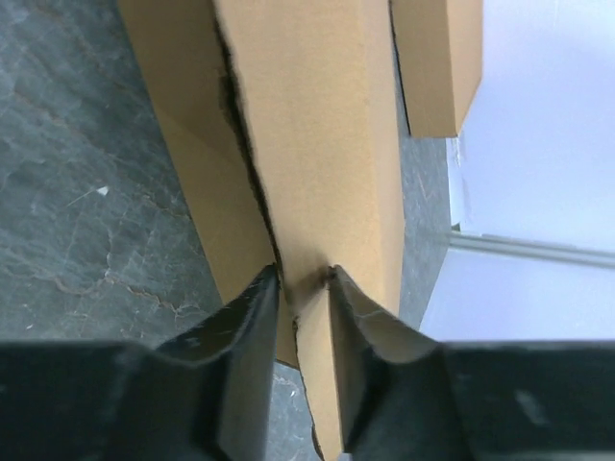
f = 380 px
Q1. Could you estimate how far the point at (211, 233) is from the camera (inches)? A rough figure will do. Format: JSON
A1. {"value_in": 9}

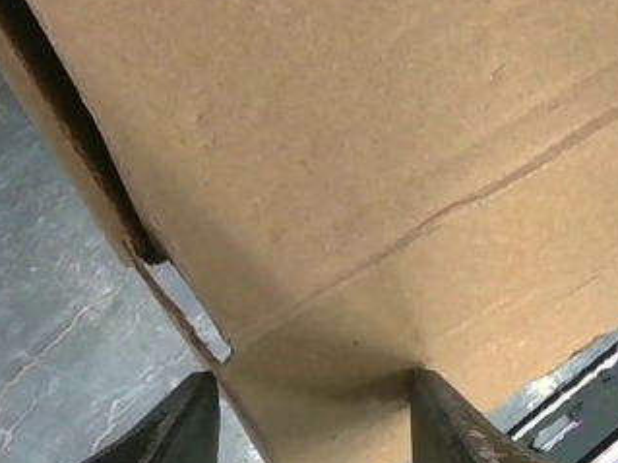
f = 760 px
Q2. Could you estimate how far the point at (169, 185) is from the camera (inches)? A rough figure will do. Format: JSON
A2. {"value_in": 5}

